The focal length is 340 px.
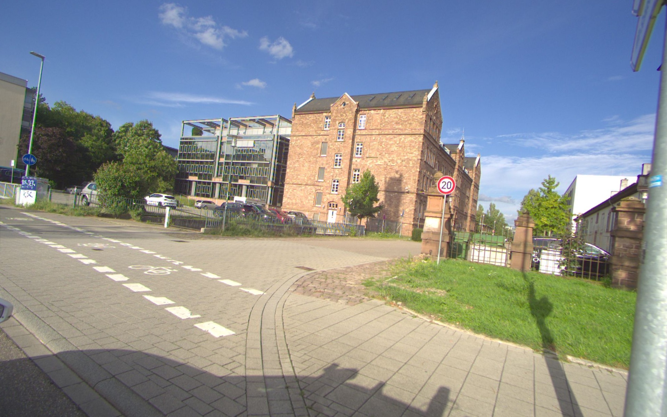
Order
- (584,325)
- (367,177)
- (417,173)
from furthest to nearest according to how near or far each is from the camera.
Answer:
(417,173) → (367,177) → (584,325)

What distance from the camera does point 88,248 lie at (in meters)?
8.23

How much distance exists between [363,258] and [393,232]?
27606 millimetres

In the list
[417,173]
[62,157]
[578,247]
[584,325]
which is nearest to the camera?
[584,325]

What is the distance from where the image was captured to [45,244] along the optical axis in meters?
8.17

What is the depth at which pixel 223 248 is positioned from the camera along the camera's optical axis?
11.1 metres

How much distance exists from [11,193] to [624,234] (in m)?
31.4

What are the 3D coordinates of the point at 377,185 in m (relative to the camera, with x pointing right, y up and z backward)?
(5.07, 3.71, -41.12)

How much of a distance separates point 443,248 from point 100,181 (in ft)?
60.1

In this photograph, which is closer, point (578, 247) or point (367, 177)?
point (578, 247)

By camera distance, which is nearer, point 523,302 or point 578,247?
point 523,302

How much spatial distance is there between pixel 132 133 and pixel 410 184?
54.1 m

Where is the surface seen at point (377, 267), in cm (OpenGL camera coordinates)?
(138, -157, -1118)

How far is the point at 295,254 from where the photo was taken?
39.3 feet

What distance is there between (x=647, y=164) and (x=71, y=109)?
82.4 metres

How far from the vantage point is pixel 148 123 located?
69.6 metres

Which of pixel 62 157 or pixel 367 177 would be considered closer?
pixel 367 177

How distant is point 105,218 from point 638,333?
2029 cm

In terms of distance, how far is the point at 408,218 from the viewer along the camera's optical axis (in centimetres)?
4589

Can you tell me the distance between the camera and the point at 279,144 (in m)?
58.8

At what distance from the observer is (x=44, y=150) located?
5184cm

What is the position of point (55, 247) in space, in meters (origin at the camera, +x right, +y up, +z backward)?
(-6.32, -0.65, -7.74)

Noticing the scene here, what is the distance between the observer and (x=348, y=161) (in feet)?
165
